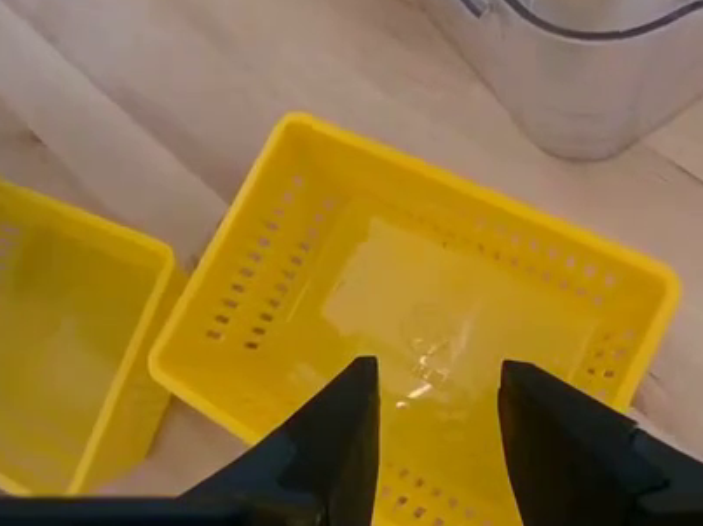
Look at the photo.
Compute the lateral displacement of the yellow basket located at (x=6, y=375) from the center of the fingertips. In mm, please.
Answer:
214 mm left or so.
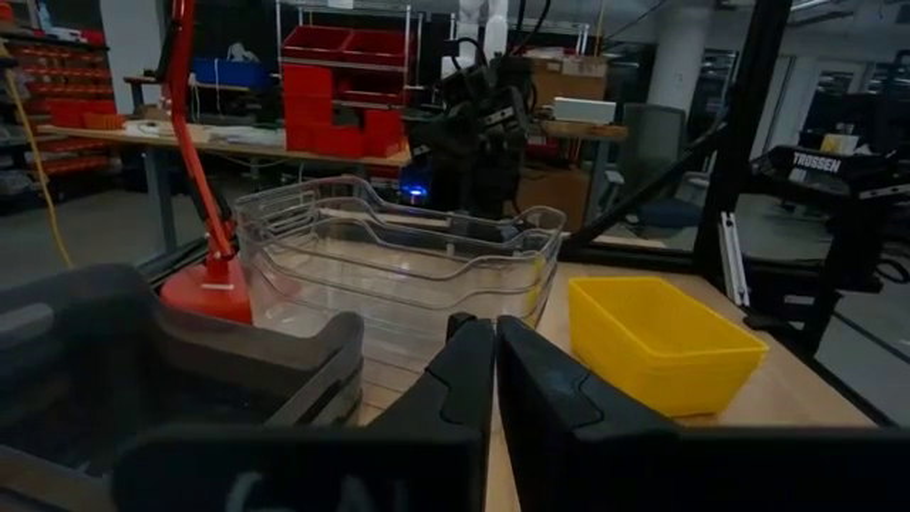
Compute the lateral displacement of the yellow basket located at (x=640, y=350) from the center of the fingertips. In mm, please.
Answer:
137 mm right or so.
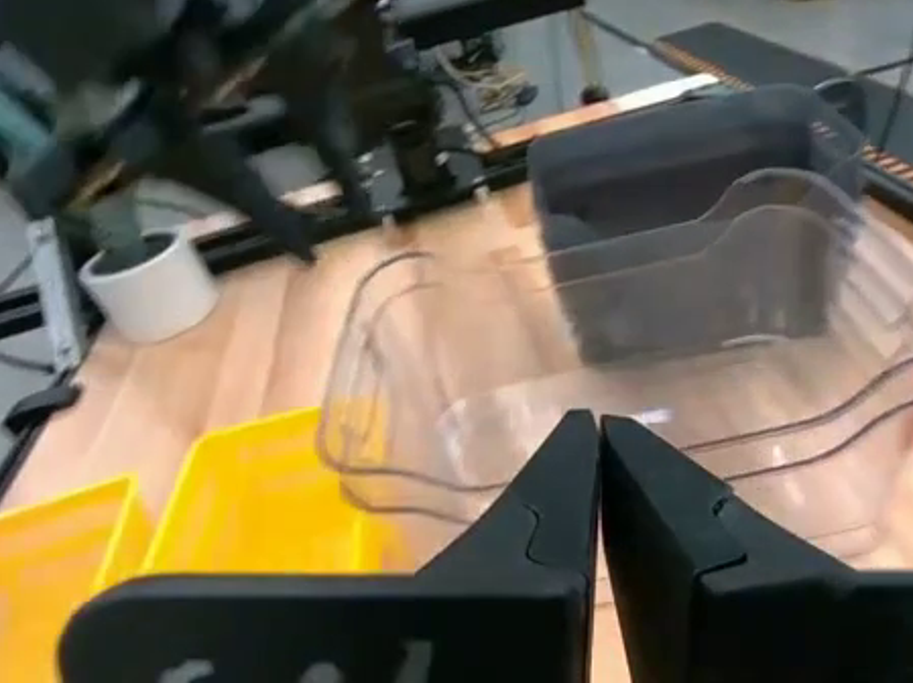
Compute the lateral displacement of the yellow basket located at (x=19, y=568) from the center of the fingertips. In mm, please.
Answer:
323 mm left or so.
